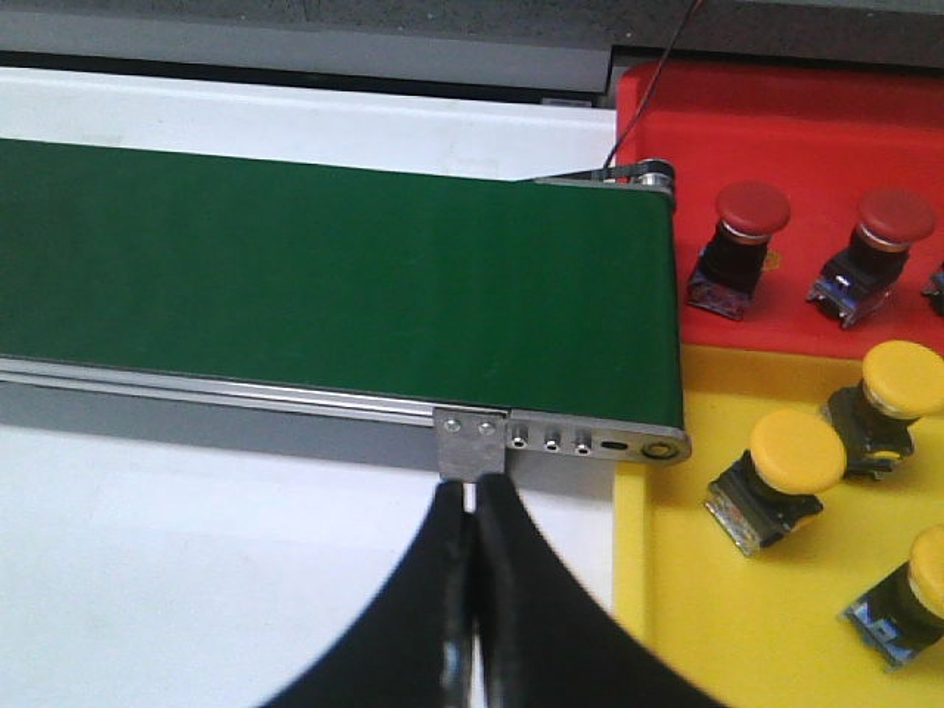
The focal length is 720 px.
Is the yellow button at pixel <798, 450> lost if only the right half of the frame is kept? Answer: no
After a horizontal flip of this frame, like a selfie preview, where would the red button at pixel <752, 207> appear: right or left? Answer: left
